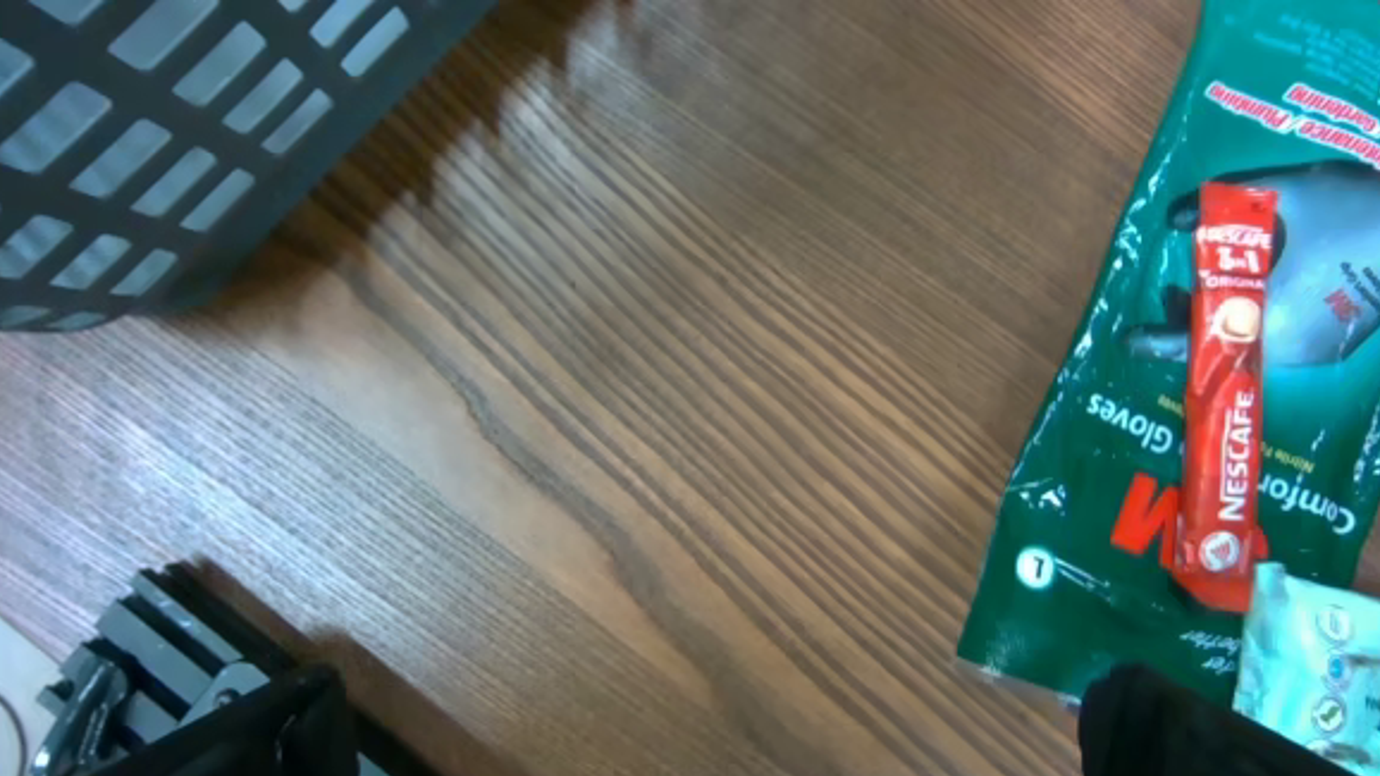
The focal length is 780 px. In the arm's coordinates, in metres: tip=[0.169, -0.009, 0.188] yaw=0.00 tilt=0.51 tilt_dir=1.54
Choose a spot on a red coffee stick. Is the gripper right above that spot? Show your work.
Red coffee stick: at (1235, 237)
Spot straight below the gripper: (719, 547)
Error right in the image ≈ 0.188 m
Error up in the image ≈ 0.116 m
Image right, in the arm's axes = (cos(yaw), sin(yaw)) = (cos(0.00), sin(0.00)) = (1.000, 0.000)
Image up, in the arm's axes = (-sin(yaw), cos(yaw)) = (0.000, 1.000)
Move = error right × image right + error up × image up = 0.188 × (1.000, 0.000) + 0.116 × (0.000, 1.000) = (0.188, 0.116) m
New position = tip + move = (0.169, -0.009) + (0.188, 0.116) = (0.357, 0.107) m
Distance to move = √(0.188² + 0.116²) = 0.221 m
Lined up (within 0.02 m)? 0.221 ≥ 0.02, so no
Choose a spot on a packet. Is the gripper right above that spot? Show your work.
Packet: at (1331, 103)
Spot straight below the gripper: (719, 547)
Error right in the image ≈ 0.227 m
Error up in the image ≈ 0.168 m
Image right, in the arm's axes = (cos(yaw), sin(yaw)) = (cos(0.00), sin(0.00)) = (1.000, 0.000)
Image up, in the arm's axes = (-sin(yaw), cos(yaw)) = (0.000, 1.000)
Move = error right × image right + error up × image up = 0.227 × (1.000, 0.000) + 0.168 × (0.000, 1.000) = (0.227, 0.168) m
New position = tip + move = (0.169, -0.009) + (0.227, 0.168) = (0.396, 0.159) m
Distance to move = √(0.227² + 0.168²) = 0.282 m
Lined up (within 0.02 m)? 0.282 ≥ 0.02, so no
